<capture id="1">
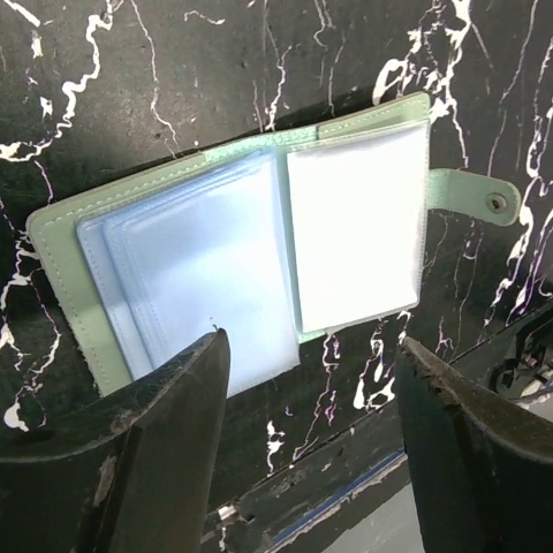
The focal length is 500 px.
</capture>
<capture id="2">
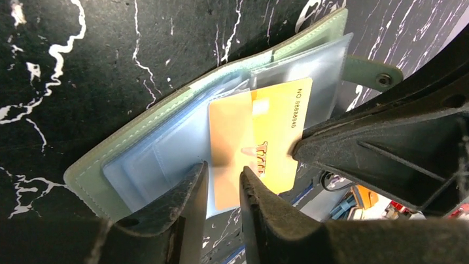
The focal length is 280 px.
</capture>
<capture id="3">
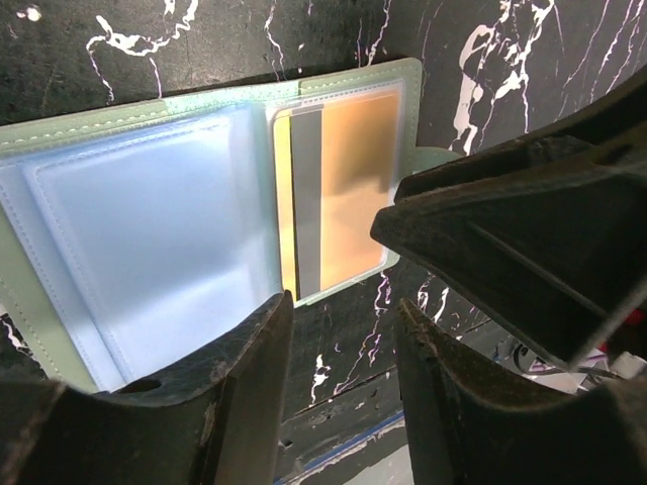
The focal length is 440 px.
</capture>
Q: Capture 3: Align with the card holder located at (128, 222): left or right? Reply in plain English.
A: Left for the card holder located at (128, 222).
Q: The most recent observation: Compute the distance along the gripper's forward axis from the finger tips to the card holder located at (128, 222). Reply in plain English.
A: Something like 12 millimeters.
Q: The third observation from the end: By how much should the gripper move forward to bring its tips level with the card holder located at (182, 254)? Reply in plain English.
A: Close to 33 millimeters.
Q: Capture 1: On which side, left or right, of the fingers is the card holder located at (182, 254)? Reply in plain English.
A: My answer: left.
